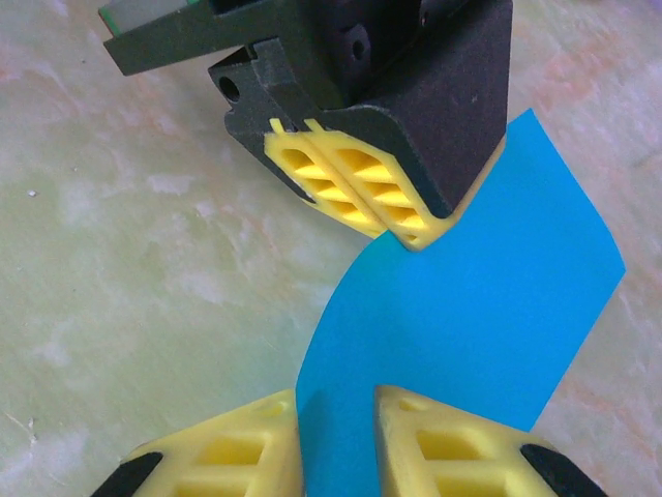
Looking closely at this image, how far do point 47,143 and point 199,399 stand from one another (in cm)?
9.4

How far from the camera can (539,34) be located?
28.9 cm

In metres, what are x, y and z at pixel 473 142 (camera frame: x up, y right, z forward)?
(0.025, 0.032, 0.093)

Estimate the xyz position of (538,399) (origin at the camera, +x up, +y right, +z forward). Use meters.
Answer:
(-0.063, 0.086, 0.167)

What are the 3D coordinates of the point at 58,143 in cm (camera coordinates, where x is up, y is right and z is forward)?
(3.4, -8.9, 12.8)

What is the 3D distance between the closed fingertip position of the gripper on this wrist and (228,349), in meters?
0.049

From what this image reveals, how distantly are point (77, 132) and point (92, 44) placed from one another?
0.128 ft

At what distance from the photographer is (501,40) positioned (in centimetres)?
9.4

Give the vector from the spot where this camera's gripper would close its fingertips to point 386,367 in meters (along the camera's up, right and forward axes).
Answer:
(-0.004, 0.016, 0.046)

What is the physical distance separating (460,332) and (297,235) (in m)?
0.075

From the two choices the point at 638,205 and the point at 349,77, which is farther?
the point at 638,205

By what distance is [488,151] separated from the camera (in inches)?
3.99

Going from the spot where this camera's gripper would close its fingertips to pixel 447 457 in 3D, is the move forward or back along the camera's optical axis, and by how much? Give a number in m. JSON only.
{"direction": "back", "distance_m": 0.020}

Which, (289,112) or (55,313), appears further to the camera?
(55,313)

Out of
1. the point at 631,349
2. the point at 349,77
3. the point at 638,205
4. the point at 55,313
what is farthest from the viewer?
the point at 638,205

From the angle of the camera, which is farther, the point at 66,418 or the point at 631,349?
the point at 631,349

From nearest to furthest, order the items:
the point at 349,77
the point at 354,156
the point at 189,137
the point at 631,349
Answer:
the point at 349,77
the point at 354,156
the point at 189,137
the point at 631,349

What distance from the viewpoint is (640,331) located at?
8.37 inches

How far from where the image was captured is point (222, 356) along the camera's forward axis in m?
0.125

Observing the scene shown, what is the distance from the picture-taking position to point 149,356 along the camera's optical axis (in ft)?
0.384

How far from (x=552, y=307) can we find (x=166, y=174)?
17.6cm

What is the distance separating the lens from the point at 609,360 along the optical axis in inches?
7.67

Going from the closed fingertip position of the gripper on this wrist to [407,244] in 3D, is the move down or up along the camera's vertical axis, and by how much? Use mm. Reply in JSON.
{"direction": "up", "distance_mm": 38}

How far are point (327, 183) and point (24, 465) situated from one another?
0.104 meters

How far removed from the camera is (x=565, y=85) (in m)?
0.278

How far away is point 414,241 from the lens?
0.121 metres

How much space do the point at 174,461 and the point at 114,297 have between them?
7.2 centimetres
